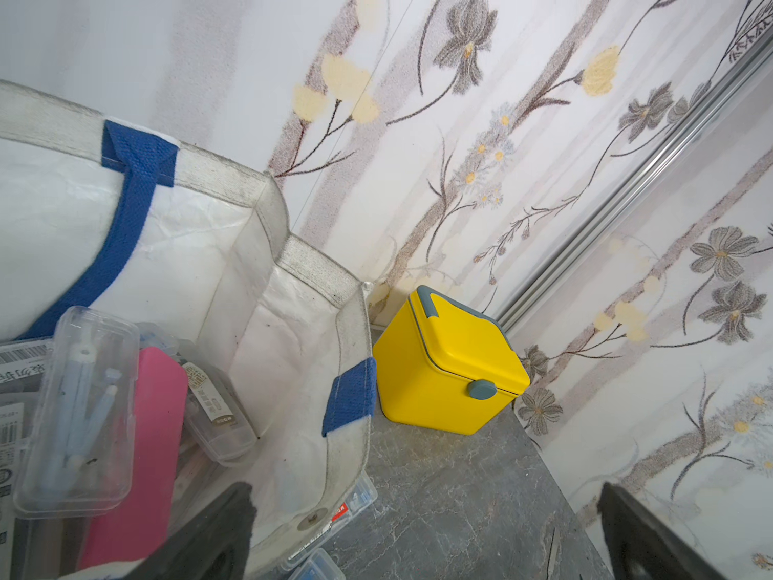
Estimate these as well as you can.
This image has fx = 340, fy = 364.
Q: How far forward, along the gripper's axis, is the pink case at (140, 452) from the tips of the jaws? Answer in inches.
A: 4.1in
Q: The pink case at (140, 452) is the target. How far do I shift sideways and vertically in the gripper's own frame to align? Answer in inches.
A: 7.7in left, then 4.0in down
